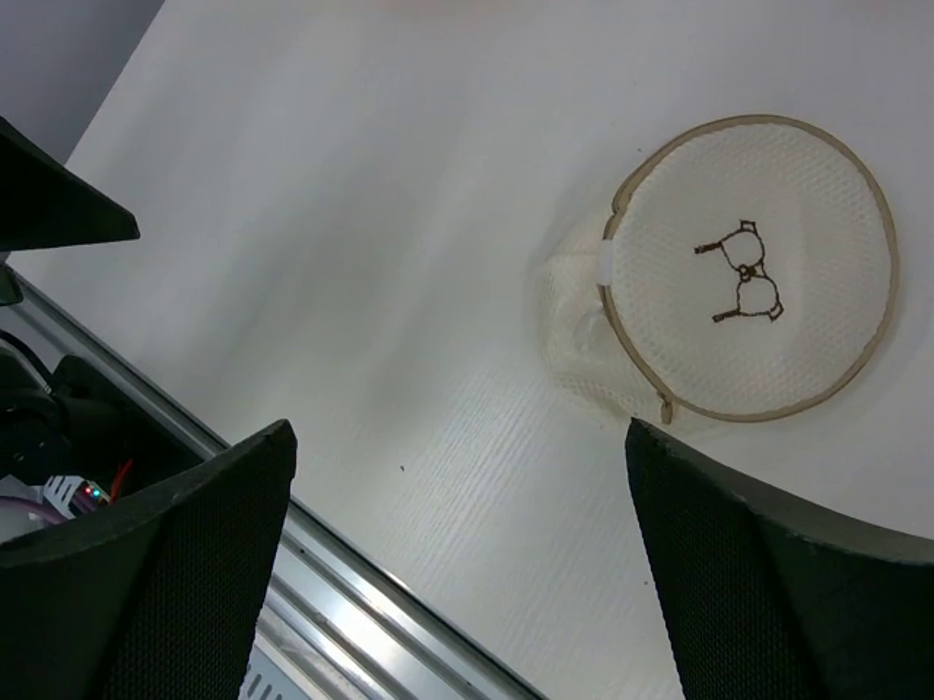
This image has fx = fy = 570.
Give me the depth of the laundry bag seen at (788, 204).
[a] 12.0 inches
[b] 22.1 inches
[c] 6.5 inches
a
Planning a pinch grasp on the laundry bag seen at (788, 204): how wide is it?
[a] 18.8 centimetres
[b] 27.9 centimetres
a
